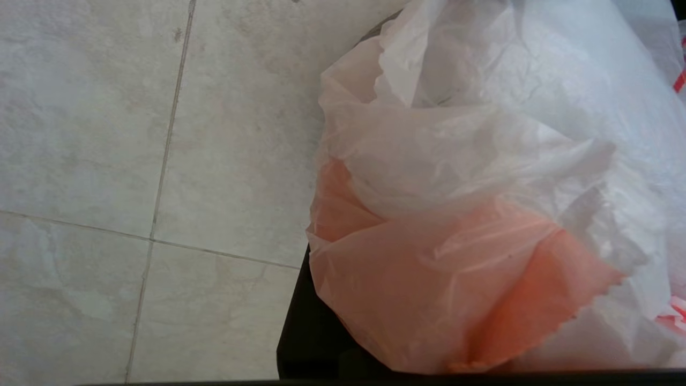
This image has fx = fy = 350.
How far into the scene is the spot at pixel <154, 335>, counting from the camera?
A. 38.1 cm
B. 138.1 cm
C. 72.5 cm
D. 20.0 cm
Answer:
A
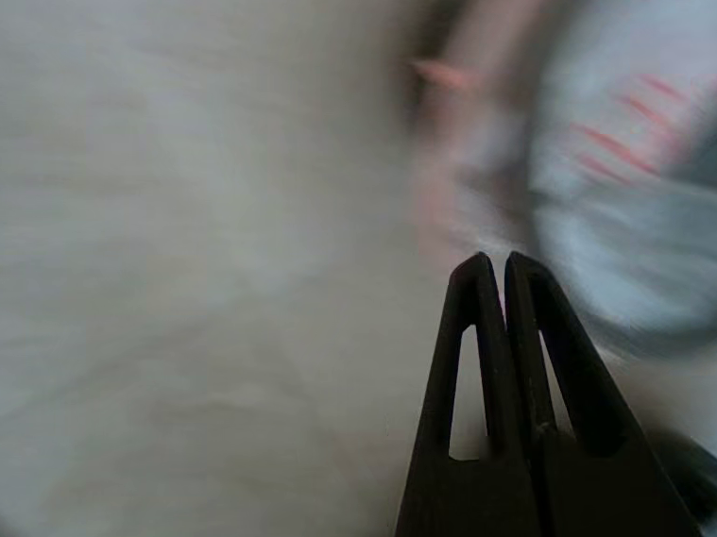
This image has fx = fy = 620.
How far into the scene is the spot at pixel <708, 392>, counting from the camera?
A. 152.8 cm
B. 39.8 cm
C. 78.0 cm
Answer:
C
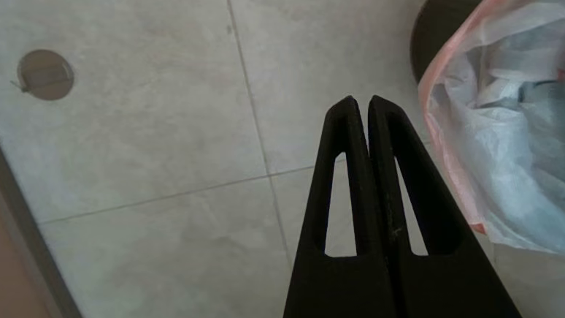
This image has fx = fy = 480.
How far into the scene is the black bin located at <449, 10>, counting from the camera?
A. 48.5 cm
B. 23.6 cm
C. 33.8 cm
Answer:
A
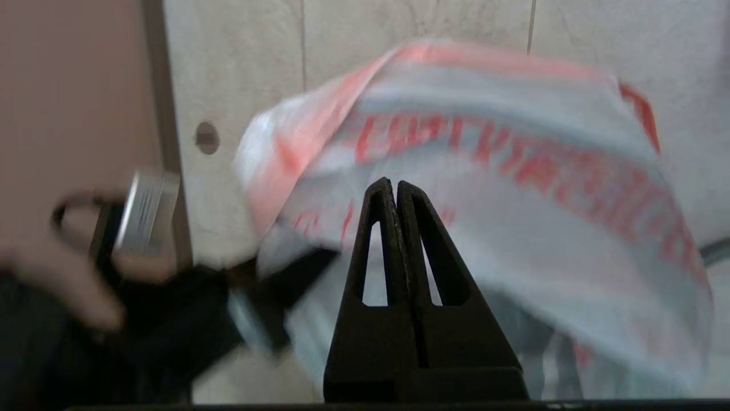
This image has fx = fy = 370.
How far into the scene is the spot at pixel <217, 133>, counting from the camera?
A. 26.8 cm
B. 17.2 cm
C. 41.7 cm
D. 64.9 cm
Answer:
D
